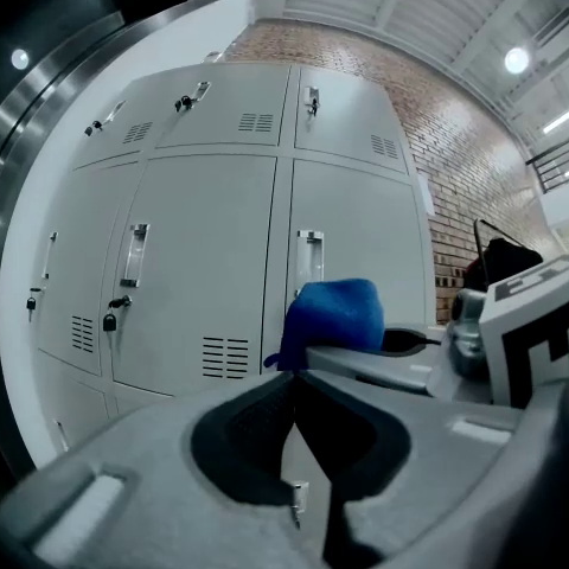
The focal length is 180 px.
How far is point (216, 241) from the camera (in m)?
0.256
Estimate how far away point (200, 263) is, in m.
0.249
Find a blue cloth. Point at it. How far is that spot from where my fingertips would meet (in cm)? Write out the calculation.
Where the fingertips would meet: at (307, 369), depth ~ 11.0 cm
Blue cloth: at (340, 314), depth ~ 13.5 cm
Ahead = object depth - fingertip depth = 13.5 - 11.0 = 2.5 cm
Right of the fingertips ~ 2.7 cm
Down from the fingertips ~ -3.2 cm
Distance = sqrt(ahead**2 + right**2 + down**2) = sqrt(2.5**2 + 2.7**2 + (-3.2)**2) = 4.9 cm
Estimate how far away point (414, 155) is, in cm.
86.2
